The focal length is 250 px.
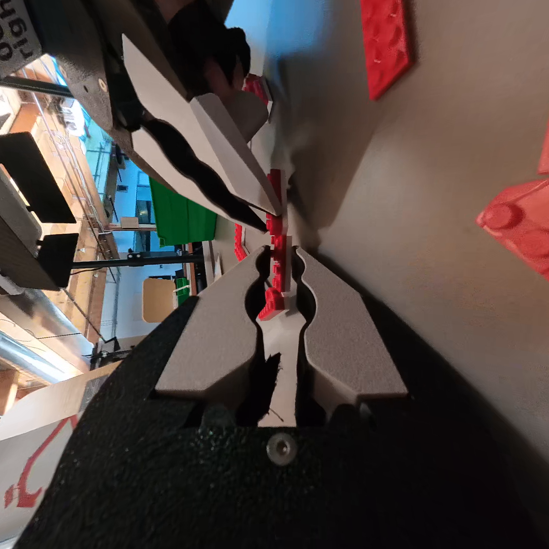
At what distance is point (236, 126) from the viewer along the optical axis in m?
0.12

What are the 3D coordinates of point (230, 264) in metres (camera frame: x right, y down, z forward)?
(-0.063, -0.014, 0.368)

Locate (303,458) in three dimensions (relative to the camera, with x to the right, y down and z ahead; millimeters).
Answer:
(6, 35, 48)

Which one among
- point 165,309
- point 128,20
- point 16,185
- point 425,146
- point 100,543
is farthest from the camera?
point 165,309

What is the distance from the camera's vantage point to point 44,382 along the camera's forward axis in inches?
146.95

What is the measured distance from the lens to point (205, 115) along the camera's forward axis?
115 mm

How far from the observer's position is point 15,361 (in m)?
3.02

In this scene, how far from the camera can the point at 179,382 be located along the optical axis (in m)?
0.07

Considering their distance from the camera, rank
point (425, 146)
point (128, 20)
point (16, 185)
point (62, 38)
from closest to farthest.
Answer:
point (425, 146)
point (128, 20)
point (62, 38)
point (16, 185)

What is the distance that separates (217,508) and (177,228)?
18.11 inches

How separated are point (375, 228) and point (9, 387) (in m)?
5.22

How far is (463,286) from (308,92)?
0.419 ft

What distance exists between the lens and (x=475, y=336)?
0.06 metres

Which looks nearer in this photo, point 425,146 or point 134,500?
point 134,500

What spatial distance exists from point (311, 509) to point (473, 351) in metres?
0.05

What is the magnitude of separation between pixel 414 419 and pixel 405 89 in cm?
9.5

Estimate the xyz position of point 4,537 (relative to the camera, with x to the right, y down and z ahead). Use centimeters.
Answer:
(-32.2, 31.3, 30.9)

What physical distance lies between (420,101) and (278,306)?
111 mm

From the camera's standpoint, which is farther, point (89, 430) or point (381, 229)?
point (381, 229)

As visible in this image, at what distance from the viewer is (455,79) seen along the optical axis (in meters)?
0.07

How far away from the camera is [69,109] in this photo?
15.824 ft

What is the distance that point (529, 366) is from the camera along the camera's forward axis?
0.05 m

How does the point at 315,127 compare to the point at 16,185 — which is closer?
the point at 315,127
